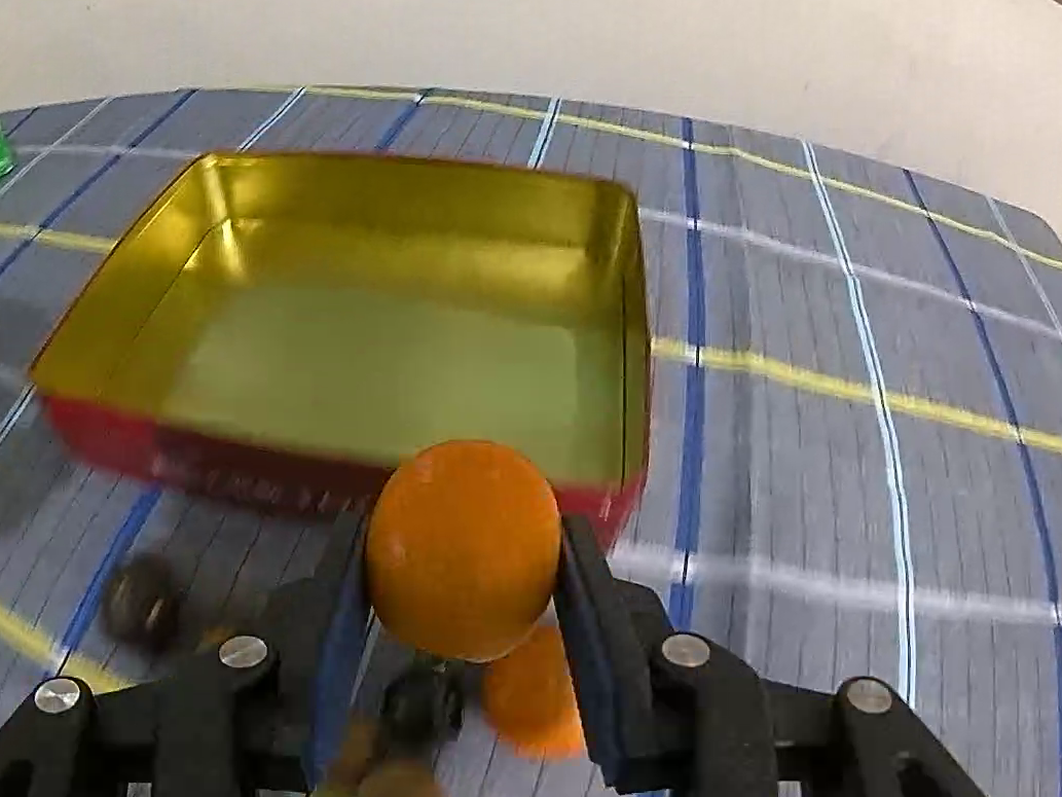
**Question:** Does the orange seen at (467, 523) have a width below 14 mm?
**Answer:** No.

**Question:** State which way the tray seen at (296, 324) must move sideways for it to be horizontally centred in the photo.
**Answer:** Right.

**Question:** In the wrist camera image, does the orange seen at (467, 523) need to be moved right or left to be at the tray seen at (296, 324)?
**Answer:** Left.

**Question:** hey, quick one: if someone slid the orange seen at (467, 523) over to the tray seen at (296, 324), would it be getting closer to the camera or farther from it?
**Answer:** Farther.

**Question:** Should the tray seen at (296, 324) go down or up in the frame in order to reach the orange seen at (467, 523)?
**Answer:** Down.

